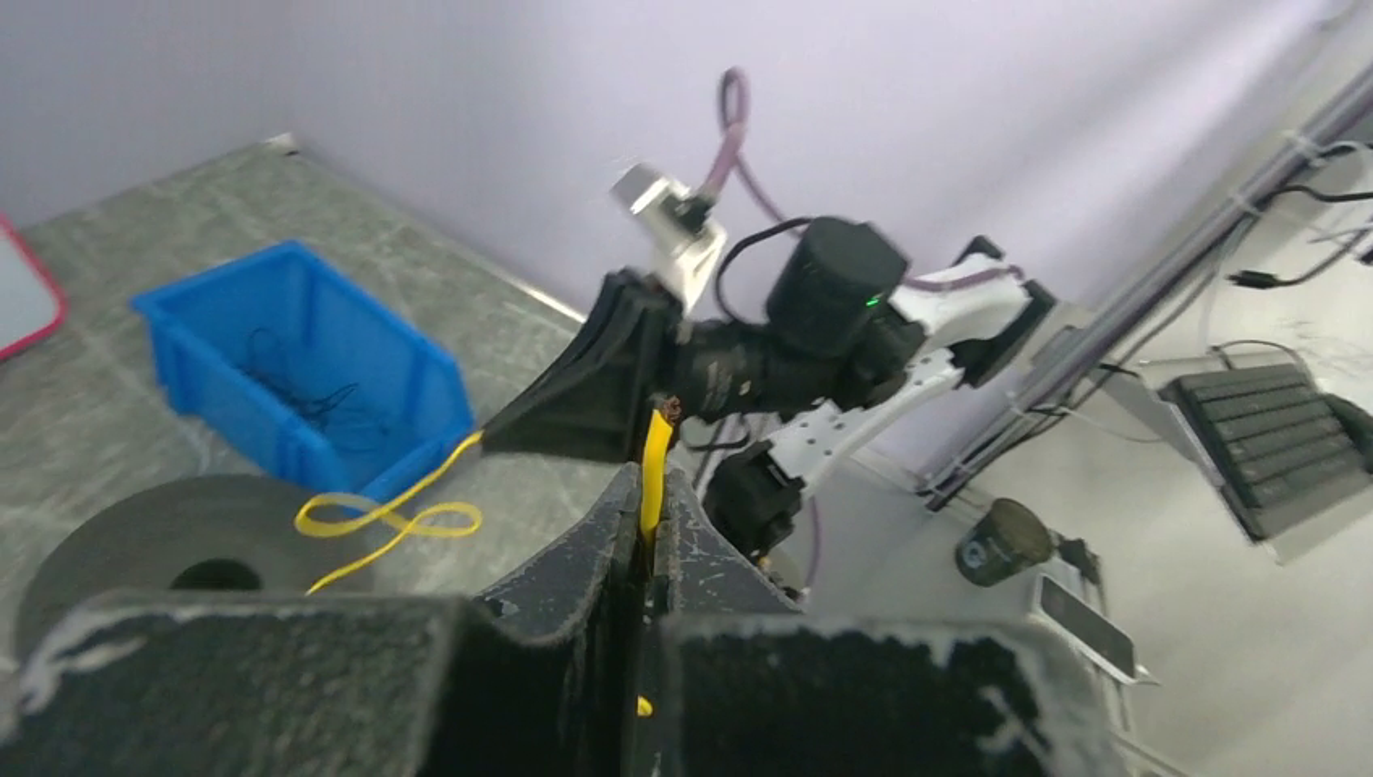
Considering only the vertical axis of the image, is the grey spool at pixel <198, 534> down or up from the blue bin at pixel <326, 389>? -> Down
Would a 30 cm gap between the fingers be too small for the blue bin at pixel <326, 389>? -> No
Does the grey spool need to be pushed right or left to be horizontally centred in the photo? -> Right
